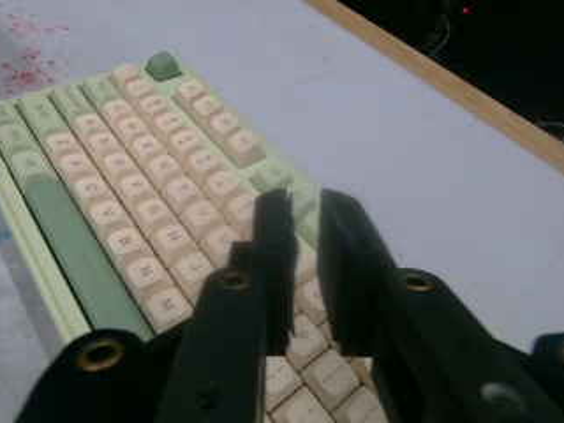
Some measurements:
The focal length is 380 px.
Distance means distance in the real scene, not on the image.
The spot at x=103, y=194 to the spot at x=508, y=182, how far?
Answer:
Somewhere around 11.7 in.
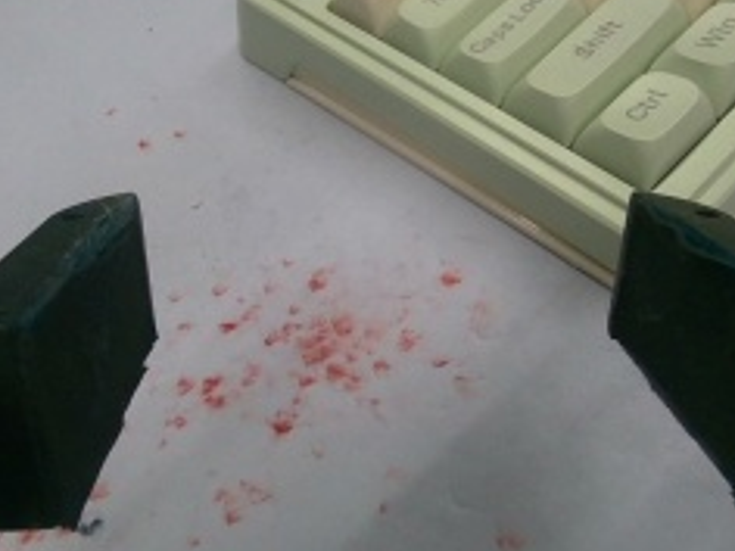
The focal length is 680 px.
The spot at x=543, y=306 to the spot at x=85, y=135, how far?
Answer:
Somewhere around 6.1 in.
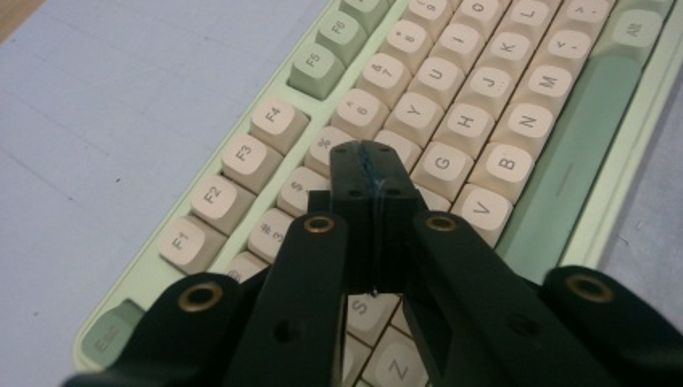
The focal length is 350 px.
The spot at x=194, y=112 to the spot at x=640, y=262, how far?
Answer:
Somewhere around 8.5 in.
